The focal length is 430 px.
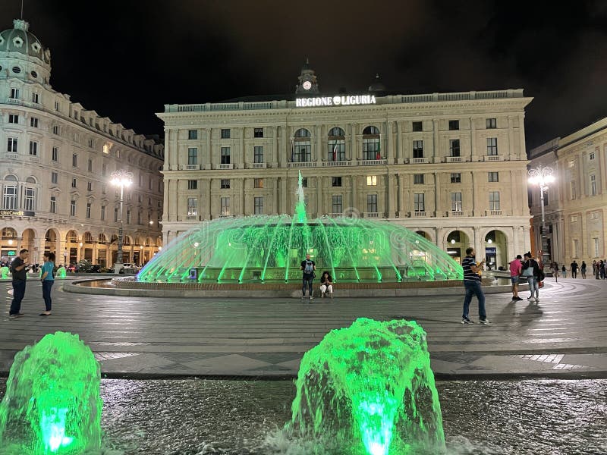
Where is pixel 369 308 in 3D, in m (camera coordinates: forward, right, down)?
(11.99, 1.82, 2.24)

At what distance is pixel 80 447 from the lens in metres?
3.09

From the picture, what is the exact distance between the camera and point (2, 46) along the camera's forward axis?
46281mm

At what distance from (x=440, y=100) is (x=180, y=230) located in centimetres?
3482

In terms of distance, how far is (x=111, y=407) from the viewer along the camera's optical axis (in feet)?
13.6

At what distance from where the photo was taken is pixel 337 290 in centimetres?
1510

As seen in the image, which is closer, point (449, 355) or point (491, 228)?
point (449, 355)

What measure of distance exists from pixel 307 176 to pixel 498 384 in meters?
48.5

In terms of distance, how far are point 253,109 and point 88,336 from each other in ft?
159

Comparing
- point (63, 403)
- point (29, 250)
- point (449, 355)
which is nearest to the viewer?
point (63, 403)

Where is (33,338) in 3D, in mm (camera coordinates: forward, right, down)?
(7664, -4797, 1971)

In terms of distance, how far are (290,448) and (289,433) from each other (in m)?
0.28

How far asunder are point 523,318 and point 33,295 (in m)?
17.2

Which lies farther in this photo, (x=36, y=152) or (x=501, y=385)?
(x=36, y=152)

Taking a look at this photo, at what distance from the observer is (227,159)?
179 feet

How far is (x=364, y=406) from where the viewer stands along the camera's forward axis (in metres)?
3.19

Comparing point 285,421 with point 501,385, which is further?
point 501,385

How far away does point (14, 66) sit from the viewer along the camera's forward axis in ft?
152

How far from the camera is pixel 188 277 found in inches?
829

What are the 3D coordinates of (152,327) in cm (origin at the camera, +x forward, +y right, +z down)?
(884, -308, 206)

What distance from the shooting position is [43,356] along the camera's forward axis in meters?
3.32

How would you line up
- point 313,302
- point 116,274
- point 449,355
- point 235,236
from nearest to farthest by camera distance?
point 449,355, point 313,302, point 235,236, point 116,274

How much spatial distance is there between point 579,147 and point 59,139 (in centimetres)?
6028
